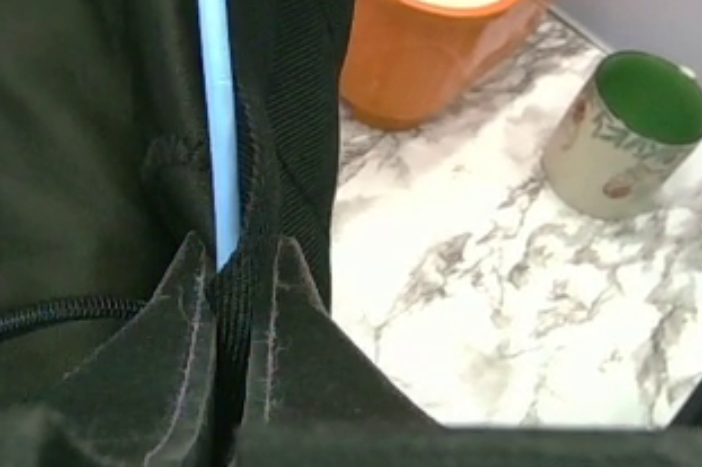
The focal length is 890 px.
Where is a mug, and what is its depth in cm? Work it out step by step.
Position in the image: (639, 116)
Edge pixels: (577, 208), (675, 67)
Apparent span = sqrt((675 - 577)^2 + (208 - 67)^2) = 172 px
Actual span ≈ 14.6 cm
Depth = focal length * actual span / apparent span = 890 * 14.6 / 172 = 75.5 cm
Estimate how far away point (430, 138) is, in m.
0.801
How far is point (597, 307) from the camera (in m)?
0.720
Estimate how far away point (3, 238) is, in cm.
17.6
